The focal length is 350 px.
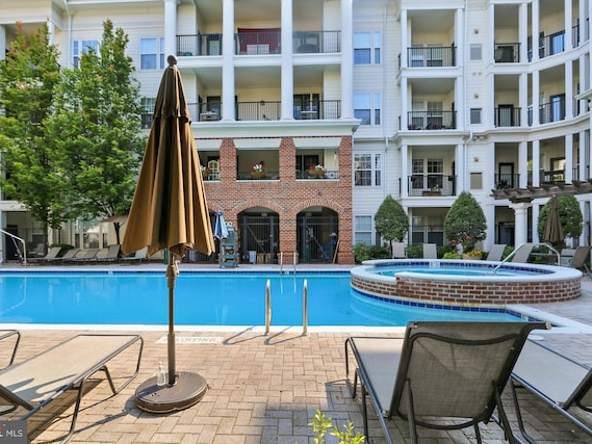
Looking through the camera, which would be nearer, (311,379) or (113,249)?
(311,379)

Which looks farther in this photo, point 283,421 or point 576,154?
point 576,154

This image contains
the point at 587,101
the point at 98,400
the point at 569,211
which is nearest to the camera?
the point at 98,400

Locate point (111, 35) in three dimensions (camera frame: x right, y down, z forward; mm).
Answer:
(-8325, -8417, 15657)

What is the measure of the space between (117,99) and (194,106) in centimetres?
329

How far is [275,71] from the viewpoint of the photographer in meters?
16.7

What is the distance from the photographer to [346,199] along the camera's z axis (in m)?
15.7

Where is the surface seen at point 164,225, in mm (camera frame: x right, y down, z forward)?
(-1074, 25, 2847)

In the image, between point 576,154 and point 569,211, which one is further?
point 576,154

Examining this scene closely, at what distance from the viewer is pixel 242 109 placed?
17801mm

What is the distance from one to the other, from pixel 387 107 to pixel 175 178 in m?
16.8

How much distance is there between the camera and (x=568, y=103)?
15.8 metres

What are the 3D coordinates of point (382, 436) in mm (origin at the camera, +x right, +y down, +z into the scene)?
(629, 1563, 2574)

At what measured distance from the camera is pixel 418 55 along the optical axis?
57.8ft

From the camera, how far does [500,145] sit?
18.3 meters

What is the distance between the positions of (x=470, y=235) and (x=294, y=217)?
7503 mm

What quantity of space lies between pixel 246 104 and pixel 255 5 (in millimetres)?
4539

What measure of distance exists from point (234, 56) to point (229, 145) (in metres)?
4.06

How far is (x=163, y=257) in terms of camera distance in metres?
15.9

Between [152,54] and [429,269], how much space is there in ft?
54.3

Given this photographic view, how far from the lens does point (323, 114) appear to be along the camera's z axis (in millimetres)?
16876

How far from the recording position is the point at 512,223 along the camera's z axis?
18.8 meters

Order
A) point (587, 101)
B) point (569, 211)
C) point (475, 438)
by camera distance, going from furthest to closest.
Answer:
point (587, 101)
point (569, 211)
point (475, 438)
